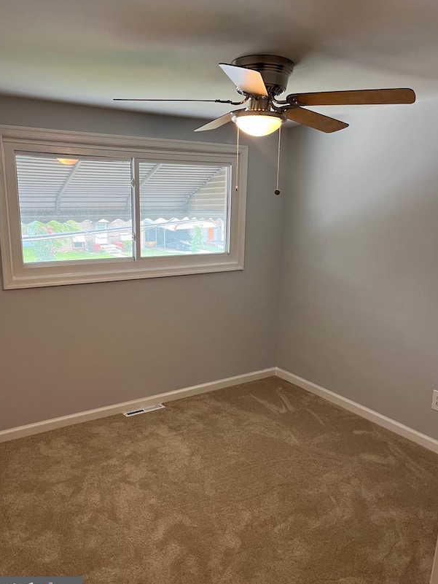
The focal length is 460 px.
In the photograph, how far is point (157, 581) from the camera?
195cm

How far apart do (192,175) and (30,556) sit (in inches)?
106

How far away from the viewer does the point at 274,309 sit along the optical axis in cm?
420

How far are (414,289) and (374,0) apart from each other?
6.77 ft

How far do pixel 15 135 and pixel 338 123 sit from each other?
1.93 m

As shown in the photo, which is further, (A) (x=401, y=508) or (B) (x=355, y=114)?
(B) (x=355, y=114)

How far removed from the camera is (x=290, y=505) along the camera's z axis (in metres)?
2.46

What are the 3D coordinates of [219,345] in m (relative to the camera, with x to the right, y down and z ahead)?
(0.01, 0.46, 3.93)

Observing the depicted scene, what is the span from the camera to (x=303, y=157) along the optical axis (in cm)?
380

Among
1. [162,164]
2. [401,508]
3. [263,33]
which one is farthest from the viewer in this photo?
[162,164]

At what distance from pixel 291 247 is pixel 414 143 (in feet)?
4.43

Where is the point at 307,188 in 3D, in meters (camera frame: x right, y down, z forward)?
(0.73, -0.85, 3.80)

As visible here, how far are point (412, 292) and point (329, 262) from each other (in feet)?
2.50

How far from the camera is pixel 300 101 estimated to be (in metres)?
1.95

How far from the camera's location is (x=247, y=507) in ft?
7.99

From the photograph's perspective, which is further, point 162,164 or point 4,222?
point 162,164

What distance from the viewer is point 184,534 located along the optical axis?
2.23 metres

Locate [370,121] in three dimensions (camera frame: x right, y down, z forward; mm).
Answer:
(1052, -1183, 3220)

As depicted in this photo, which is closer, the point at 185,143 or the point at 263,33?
the point at 263,33

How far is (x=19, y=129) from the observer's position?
9.17 ft

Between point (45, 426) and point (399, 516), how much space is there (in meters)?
2.30

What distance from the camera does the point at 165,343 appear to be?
3639 millimetres

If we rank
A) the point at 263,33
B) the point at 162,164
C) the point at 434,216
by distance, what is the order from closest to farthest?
the point at 263,33 → the point at 434,216 → the point at 162,164
